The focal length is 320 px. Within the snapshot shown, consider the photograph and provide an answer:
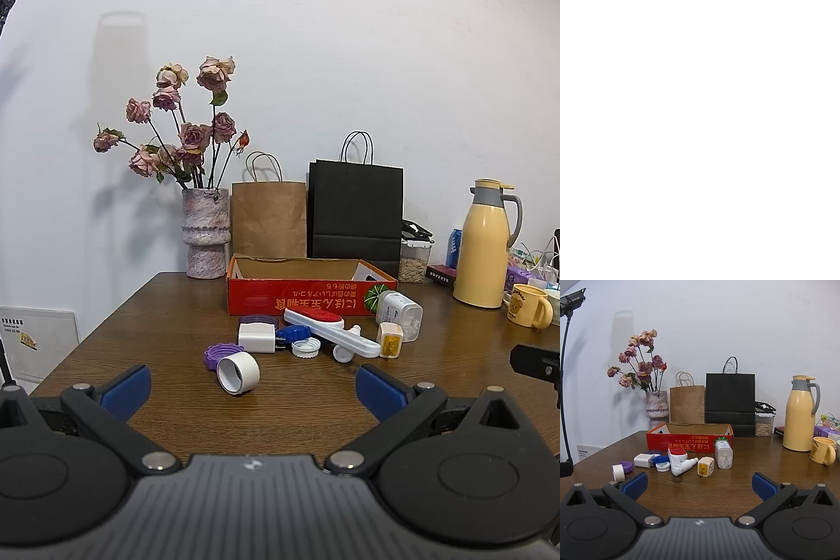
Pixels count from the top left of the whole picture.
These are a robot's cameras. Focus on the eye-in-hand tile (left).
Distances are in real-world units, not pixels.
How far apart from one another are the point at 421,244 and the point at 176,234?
0.710 m

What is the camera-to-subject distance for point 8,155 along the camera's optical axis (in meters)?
0.775

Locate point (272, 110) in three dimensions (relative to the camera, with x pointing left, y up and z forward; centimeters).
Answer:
(1.3, 49.2, 84.0)

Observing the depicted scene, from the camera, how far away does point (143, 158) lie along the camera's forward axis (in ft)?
2.105

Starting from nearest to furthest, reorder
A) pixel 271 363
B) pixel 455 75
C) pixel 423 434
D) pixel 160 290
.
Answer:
pixel 423 434 → pixel 271 363 → pixel 160 290 → pixel 455 75

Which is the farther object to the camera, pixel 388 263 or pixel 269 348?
pixel 388 263

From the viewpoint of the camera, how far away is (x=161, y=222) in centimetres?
89.7

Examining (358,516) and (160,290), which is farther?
(160,290)

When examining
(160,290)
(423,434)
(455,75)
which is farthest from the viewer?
(455,75)

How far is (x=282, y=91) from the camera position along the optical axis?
32.52 inches

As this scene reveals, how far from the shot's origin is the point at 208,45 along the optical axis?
0.767 meters

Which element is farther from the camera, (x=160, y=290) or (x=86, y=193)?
(x=86, y=193)

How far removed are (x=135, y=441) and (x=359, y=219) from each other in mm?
825

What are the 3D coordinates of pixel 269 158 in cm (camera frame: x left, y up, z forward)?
(2.6, 34.7, 87.6)

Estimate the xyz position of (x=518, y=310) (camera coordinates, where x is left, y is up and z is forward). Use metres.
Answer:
(-0.534, -0.062, 0.567)

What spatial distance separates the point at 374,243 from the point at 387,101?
1.517ft

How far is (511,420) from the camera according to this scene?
0.070 metres

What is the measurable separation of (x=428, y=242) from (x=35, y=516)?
955mm

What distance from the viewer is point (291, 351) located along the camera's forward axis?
1.481ft

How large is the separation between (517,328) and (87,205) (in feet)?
3.965

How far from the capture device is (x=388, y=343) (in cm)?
43.3

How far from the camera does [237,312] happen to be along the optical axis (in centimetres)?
58.2

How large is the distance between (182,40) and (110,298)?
2.848 feet
